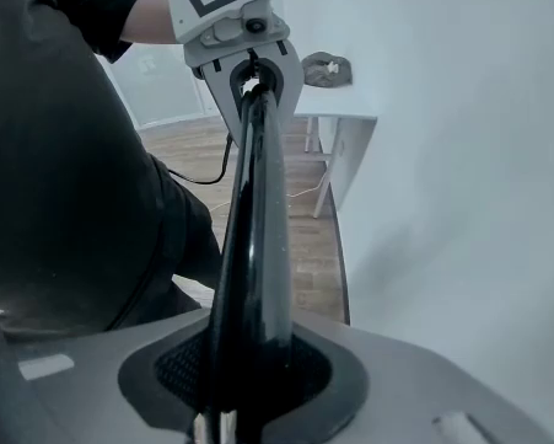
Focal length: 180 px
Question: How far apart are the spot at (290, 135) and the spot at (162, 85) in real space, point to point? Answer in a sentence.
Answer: It comes to 1.8 m.

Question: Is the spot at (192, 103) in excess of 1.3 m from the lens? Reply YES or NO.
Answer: YES

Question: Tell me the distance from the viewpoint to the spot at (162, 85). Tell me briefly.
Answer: Somewhere near 1.7 m.

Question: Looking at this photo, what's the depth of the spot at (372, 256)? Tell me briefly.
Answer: About 0.7 m.

